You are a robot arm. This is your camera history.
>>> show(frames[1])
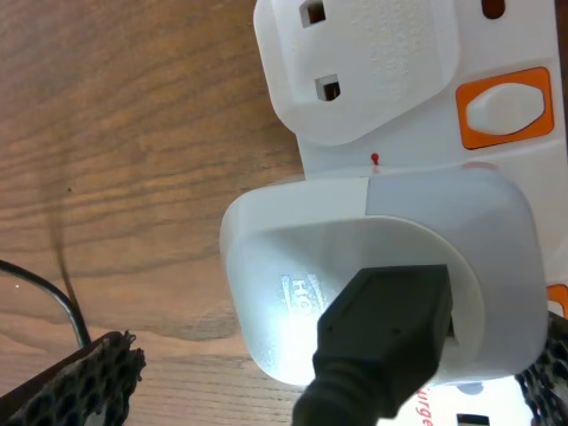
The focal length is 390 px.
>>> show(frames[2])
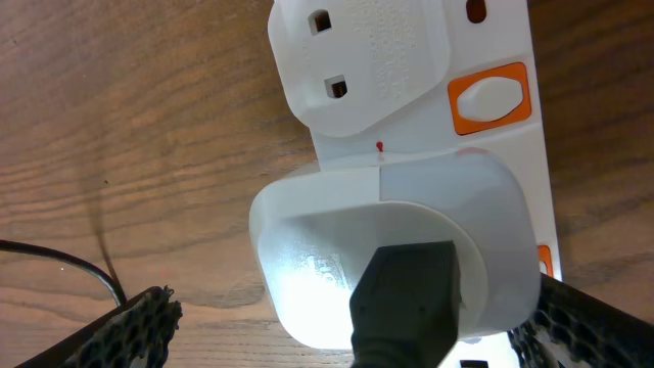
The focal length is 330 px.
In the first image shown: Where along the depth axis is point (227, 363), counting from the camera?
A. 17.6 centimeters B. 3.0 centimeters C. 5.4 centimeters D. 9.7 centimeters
A.
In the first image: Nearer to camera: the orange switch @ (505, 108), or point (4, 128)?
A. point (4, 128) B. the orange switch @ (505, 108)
B.
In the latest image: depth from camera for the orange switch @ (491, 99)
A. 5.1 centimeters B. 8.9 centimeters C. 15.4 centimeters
B.
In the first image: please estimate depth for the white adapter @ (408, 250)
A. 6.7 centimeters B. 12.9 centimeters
A.
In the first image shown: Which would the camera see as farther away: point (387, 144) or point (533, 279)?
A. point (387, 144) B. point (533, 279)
A.
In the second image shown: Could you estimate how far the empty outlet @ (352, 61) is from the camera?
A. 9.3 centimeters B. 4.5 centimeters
A.
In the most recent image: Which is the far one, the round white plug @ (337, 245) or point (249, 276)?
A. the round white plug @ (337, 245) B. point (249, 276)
B.
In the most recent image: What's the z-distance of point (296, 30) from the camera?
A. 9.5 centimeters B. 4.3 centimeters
A.
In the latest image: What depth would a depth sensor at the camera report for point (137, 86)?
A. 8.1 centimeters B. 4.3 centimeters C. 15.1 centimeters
C.
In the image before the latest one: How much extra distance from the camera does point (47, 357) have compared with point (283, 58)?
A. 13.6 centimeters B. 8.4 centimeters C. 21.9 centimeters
A.
